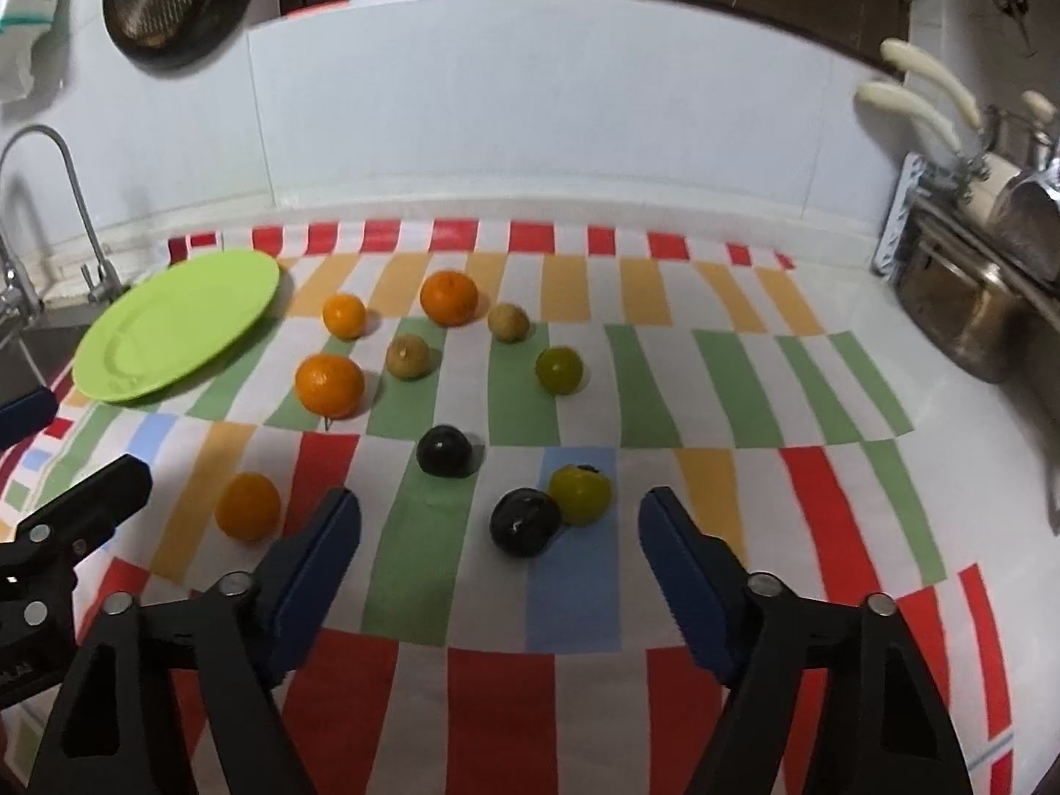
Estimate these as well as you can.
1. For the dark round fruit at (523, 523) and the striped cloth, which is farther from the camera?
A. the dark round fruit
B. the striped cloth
A.
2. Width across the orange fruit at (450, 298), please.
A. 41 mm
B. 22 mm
A.
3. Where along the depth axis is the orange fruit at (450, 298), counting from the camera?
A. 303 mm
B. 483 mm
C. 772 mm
A.
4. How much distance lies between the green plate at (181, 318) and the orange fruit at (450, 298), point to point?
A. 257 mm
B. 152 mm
A.
